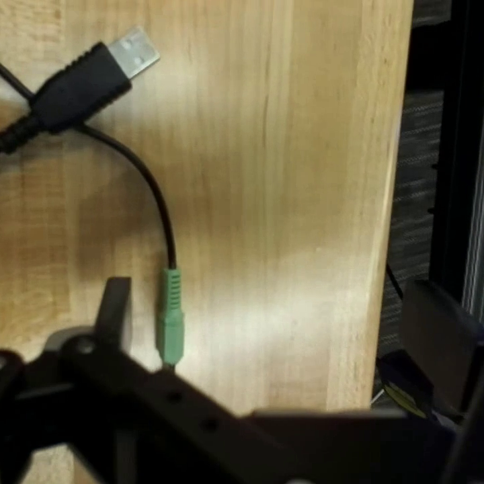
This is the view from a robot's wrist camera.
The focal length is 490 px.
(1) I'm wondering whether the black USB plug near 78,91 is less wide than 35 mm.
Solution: yes
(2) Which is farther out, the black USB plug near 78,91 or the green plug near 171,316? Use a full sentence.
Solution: Seen from the camera, of the black USB plug near 78,91 and the green plug near 171,316 the further one is the green plug.
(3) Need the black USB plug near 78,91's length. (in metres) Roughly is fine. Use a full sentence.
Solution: The longest side of the black USB plug near 78,91 is approximately 0.06 m.
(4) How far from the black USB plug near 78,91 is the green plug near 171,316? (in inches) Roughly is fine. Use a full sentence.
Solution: The estimated distance from the black USB plug near 78,91 to the green plug near 171,316 is 3 in.
